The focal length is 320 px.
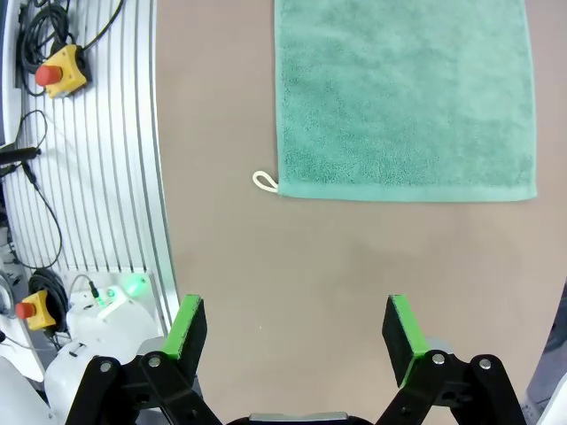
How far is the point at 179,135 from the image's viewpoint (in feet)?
1.183

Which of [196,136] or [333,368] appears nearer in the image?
[196,136]

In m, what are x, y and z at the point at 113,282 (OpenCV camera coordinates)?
(-0.334, 0.123, 0.559)

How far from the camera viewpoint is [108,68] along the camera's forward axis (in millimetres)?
477

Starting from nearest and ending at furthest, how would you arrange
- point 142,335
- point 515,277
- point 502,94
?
point 502,94 < point 515,277 < point 142,335

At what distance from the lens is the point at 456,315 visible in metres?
0.392

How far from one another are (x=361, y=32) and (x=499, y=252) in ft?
1.087

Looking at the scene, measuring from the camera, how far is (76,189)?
537 mm

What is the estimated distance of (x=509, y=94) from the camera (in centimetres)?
31.2

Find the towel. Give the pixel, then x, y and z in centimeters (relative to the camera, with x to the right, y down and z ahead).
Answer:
[403, 93], at (13.4, -14.2, 32.8)

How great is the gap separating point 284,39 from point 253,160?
0.145 m

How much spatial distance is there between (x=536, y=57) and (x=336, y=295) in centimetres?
42.8

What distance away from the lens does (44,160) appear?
530mm

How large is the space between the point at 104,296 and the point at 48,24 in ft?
1.918

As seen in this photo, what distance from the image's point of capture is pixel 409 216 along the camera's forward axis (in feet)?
1.193

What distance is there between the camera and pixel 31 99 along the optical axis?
0.496 metres

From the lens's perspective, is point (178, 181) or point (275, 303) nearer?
point (178, 181)

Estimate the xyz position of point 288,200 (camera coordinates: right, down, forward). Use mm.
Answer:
(4, -21, 371)
